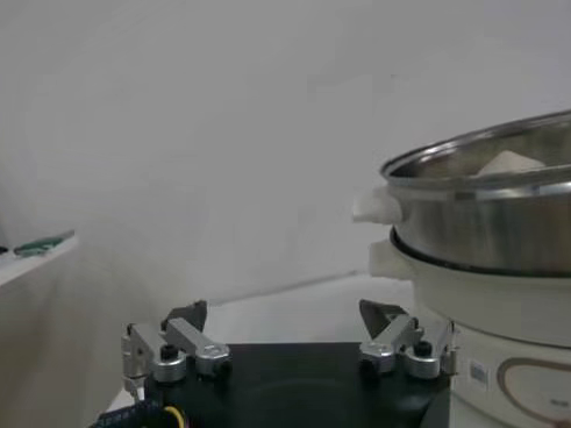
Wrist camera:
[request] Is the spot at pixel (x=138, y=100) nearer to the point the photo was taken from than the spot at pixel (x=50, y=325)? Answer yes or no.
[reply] yes
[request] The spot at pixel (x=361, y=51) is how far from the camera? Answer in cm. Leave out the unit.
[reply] 63.3
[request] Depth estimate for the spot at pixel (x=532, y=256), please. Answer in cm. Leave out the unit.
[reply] 26.6
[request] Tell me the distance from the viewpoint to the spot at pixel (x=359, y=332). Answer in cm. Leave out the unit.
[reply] 52.8
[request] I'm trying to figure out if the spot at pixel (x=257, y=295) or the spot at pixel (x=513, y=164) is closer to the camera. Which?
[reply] spot at pixel (x=513, y=164)
